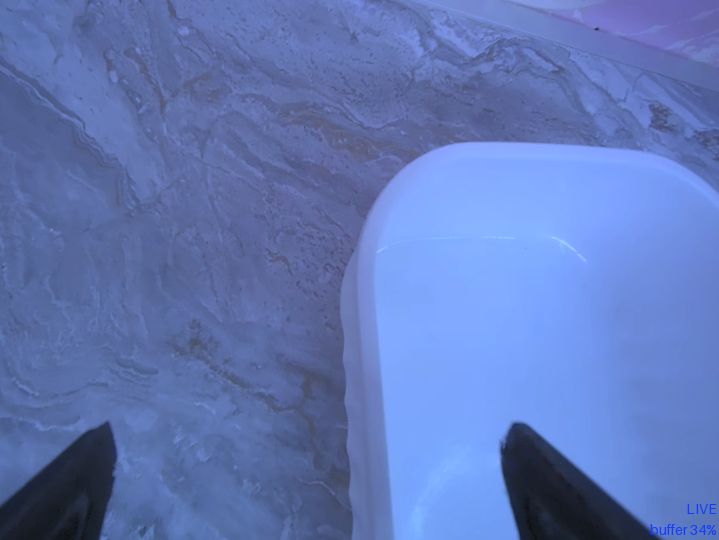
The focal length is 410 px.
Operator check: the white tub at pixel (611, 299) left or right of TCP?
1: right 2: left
1
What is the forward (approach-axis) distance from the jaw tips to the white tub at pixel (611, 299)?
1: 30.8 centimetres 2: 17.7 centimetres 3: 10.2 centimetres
3
